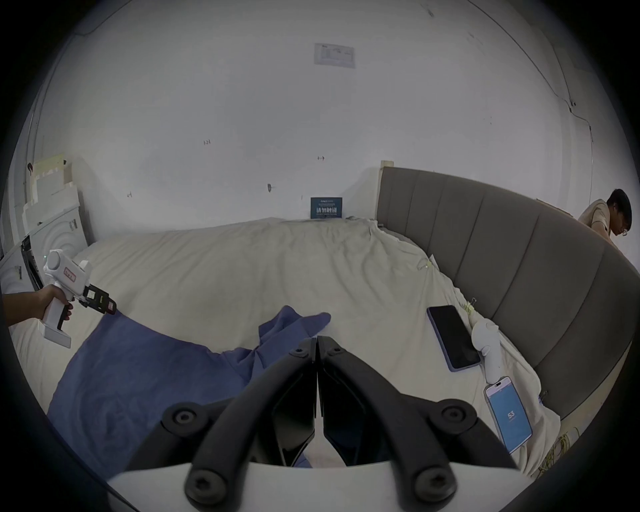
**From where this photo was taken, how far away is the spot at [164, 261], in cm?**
About 55.4 centimeters.

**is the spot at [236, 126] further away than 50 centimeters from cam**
yes

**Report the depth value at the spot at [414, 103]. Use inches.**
Roughly 31.6 inches from the viewpoint.

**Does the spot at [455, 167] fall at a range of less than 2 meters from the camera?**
yes

